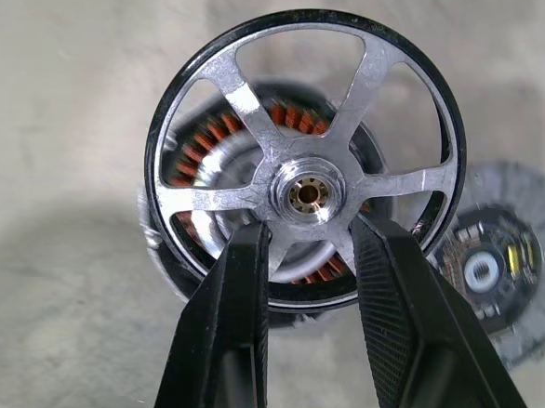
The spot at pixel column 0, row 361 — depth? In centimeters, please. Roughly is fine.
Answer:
roughly 15 centimeters
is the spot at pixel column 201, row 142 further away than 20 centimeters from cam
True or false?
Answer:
false
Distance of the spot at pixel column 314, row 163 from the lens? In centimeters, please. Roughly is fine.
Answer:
roughly 9 centimeters
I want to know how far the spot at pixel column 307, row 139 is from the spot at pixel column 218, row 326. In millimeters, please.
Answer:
roughly 50 millimeters
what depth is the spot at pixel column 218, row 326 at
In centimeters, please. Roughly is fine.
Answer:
roughly 6 centimeters
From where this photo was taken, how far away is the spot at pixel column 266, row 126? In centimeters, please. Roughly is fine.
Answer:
roughly 9 centimeters
